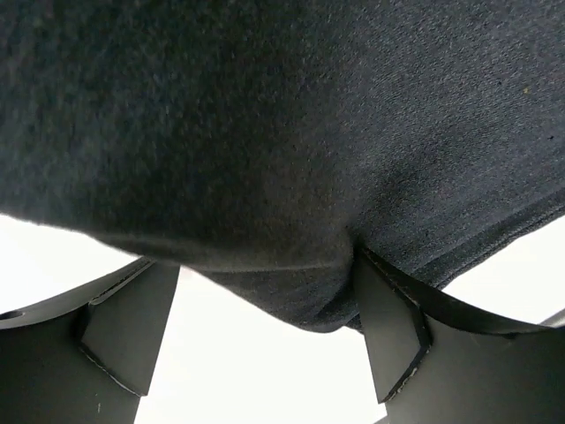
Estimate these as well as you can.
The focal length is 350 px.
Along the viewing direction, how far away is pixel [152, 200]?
4.3 inches

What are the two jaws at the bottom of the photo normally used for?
Gripping and holding things

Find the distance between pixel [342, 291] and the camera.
6.3 inches

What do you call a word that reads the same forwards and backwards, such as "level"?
A word that reads the same in both directions is called a palindrome.

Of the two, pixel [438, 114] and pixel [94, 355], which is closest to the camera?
pixel [94, 355]

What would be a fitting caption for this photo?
A robot gripper reaches toward a piece of dark fabric above a white surface.

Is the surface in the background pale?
Yes, the background surface is white.

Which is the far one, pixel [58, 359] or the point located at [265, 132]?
the point located at [265, 132]

